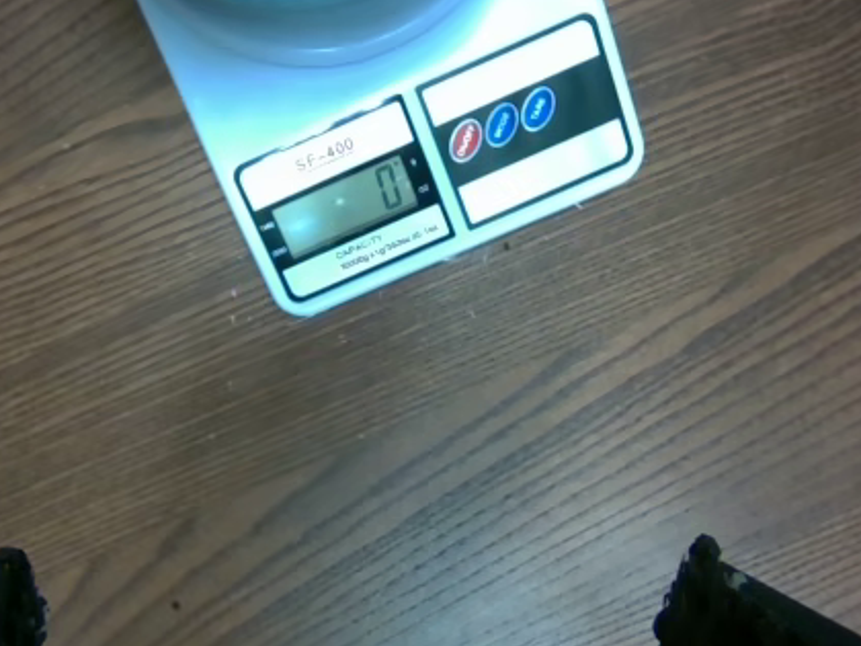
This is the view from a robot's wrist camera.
<question>Find the gripper displacement, left-right and up-down in the camera view, that aligns it with the white scale near (411, 105).
(A) 1.7 cm to the right / 4.6 cm up
(B) 1.7 cm to the right / 4.6 cm down</question>
<answer>(A)</answer>
<question>if the hand moves 12 cm straight ahead, does it still fall short of the white scale near (411, 105)
(A) No
(B) Yes</question>
<answer>(B)</answer>
